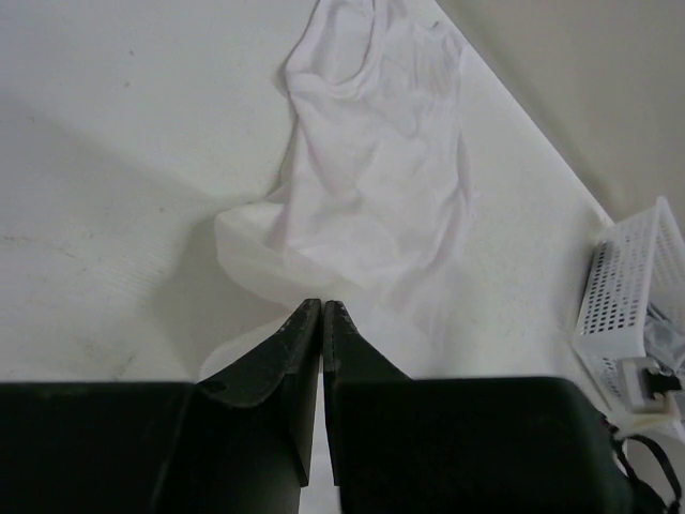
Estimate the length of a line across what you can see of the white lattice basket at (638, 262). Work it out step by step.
Physical size ~ 34.7 cm
Edges: (611, 403), (662, 197)
Size in pixels = sqrt((662 - 611)**2 + (403 - 197)**2) = 212 px
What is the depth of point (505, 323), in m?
0.53
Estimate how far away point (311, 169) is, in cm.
36.6
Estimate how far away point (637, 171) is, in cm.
73.4
